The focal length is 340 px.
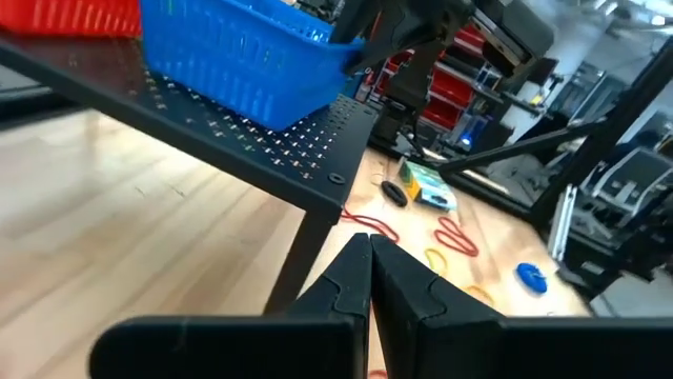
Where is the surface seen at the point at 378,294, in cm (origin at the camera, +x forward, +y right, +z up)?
(8.8, 1.0, -2.6)

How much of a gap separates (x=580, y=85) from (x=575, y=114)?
1.022ft

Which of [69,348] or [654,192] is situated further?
[654,192]

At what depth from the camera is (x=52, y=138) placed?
1.061 feet

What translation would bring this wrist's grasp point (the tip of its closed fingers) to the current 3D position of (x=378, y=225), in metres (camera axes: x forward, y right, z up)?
(0.331, 0.040, -0.024)

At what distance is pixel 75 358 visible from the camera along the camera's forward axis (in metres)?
0.184

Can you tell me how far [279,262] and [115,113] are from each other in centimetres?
18.9

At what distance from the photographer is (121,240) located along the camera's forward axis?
0.854 feet

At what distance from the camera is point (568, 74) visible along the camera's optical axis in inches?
150.43

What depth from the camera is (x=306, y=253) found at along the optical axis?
17.8 centimetres

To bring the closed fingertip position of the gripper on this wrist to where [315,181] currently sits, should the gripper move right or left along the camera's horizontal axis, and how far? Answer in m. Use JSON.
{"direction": "left", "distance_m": 0.022}

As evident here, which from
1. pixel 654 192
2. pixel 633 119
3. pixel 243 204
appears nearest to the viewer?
pixel 243 204

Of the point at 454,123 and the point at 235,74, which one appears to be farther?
the point at 454,123

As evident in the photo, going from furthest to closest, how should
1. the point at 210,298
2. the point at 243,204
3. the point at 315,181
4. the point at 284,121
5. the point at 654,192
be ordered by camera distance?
the point at 654,192 → the point at 243,204 → the point at 210,298 → the point at 284,121 → the point at 315,181

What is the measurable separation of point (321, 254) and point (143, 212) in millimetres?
167

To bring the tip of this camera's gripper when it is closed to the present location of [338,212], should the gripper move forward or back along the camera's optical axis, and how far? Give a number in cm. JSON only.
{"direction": "forward", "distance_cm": 5.3}

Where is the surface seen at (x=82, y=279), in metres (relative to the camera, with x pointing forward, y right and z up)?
(0.222, -0.170, -0.057)

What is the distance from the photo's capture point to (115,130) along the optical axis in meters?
0.378

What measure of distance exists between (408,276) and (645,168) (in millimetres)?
4591

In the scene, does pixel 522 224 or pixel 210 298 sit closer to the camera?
pixel 210 298

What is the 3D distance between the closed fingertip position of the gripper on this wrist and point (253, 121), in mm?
120

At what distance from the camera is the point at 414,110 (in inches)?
25.54

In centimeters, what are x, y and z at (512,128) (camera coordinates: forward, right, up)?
(369.5, 189.0, 69.4)

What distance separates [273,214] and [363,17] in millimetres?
221

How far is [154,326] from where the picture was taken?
35 mm

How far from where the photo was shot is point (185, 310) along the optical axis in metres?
0.235

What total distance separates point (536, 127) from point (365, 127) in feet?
13.144
